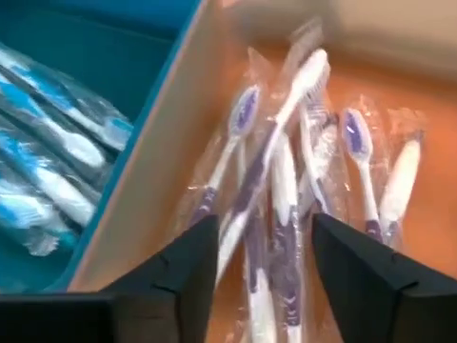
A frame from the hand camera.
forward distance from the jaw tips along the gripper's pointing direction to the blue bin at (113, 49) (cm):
15
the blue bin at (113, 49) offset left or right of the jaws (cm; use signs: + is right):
-11
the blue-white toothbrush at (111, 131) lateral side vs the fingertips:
left
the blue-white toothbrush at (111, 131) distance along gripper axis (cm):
10
